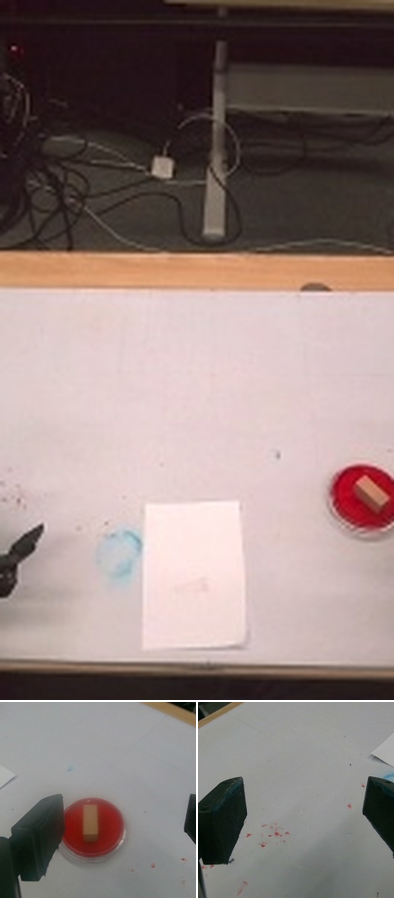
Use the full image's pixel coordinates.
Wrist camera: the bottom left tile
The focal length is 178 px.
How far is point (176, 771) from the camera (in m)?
0.29
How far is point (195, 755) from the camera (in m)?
0.32
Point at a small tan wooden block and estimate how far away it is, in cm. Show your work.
Pixel: (90, 823)
Edge pixels: (90, 805), (90, 842)
Size in pixels = 842 - 805 = 37 px
True size ~ 3.9 cm
Depth = focal length * true size / size in pixels = 178 * 3.9 / 37 = 18.8 cm
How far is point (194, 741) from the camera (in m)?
0.35
